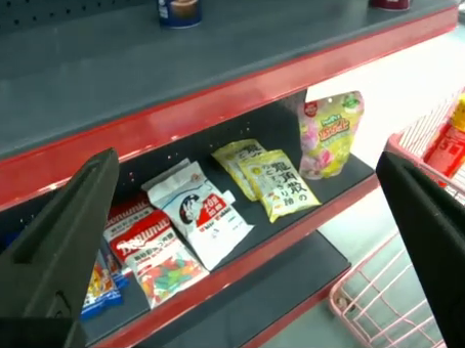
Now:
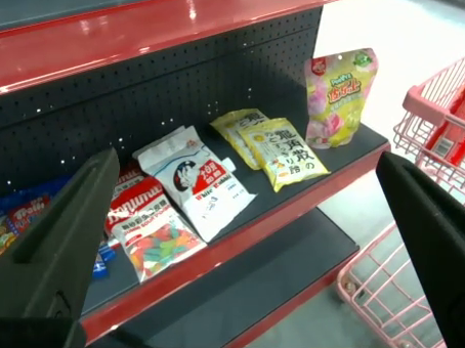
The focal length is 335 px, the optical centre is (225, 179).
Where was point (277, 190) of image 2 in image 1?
[272, 221]
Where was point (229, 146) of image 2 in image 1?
[230, 177]
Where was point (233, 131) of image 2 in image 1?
[232, 163]
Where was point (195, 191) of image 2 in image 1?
[198, 224]
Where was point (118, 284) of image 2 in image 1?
[131, 310]
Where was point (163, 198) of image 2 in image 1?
[170, 231]
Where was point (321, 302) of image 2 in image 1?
[314, 316]
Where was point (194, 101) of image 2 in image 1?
[197, 136]
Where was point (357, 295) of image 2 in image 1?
[348, 310]
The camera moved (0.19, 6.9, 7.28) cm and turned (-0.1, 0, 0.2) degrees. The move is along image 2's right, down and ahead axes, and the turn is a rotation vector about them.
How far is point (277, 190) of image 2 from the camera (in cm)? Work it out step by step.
Same point in image 1: (272, 221)
Lens distortion: small
Without the rotation = (272, 221) rotated by (0.1, 0, -0.2) degrees = (272, 220)
Shift in y = 220 - 190 = 30 px
Pixels from centre = 220 - 179 = 41 px
Depth = (focal length * move down - pixels from centre * move ahead) / shift = (335 * 6.9 - 41 * 7.28) / 30 = (2311.5 - 298.48) / 30 = 2013.02 / 30 = 67.1 cm
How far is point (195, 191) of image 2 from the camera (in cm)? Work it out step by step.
Same point in image 1: (198, 224)
Lens distortion: small
Without the rotation = (198, 224) rotated by (0.1, 0, -0.2) degrees = (198, 223)
Shift in y = 223 - 191 = 32 px
Pixels from centre = 223 - 179 = 44 px
Depth = (focal length * move down - pixels from centre * move ahead) / shift = (335 * 6.9 - 44 * 7.28) / 32 = (2311.5 - 320.32) / 32 = 1991.18 / 32 = 62.2 cm
